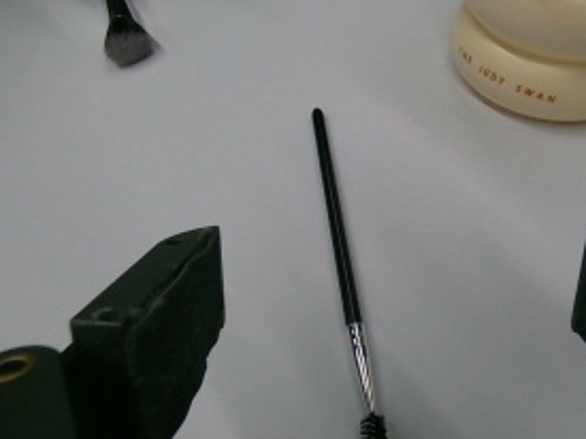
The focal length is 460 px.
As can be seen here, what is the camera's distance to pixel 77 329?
66mm

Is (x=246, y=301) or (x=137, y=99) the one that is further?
(x=137, y=99)

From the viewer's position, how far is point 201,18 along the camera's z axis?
30.5 centimetres

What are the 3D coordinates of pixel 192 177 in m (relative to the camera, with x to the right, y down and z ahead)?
(-0.045, -0.019, 0.220)

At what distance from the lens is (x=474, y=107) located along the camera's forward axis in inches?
8.64

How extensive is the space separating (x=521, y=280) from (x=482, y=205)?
0.120 feet

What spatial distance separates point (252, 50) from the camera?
0.276 metres

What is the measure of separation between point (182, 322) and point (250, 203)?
12.8 centimetres

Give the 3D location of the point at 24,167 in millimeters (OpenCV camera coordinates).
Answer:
(-129, -25, 242)

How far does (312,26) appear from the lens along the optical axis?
28.2 cm

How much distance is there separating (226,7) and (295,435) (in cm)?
26.7

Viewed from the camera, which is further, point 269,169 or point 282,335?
point 269,169

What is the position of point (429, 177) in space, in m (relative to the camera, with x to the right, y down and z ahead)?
(0.060, -0.018, 0.198)

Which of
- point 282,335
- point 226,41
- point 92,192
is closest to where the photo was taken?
point 282,335

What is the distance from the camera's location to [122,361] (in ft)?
0.216

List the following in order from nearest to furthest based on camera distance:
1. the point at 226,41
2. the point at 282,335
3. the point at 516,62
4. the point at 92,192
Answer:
the point at 282,335 < the point at 516,62 < the point at 92,192 < the point at 226,41

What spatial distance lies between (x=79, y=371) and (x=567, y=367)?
0.142 meters

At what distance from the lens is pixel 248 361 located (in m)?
0.163

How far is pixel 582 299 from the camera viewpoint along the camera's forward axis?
87 mm

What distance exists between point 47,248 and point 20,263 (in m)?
0.012

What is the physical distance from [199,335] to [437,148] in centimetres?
15.7

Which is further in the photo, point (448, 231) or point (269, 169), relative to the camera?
point (269, 169)

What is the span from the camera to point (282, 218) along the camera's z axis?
0.649ft
